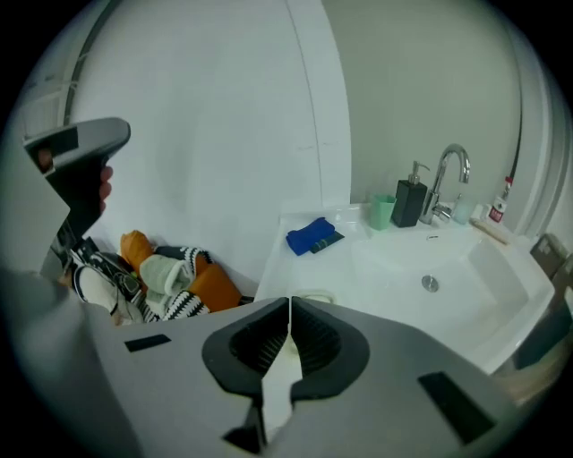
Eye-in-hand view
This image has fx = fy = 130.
| distance from camera to the green cup at 382,213 | 35.0 centimetres |
| distance from camera to pixel 204,114 | 33.2 centimetres |
| distance from camera to pixel 293,264 | 35.1 centimetres |
| distance from camera to pixel 361,158 | 52.2 centimetres |
| distance from camera to pixel 188,132 | 37.2 centimetres |
| distance from camera to pixel 337,148 | 35.3 centimetres |
| pixel 281,276 camera range | 31.8 centimetres |
| lens-to-pixel 186,214 distance | 60.8 centimetres |
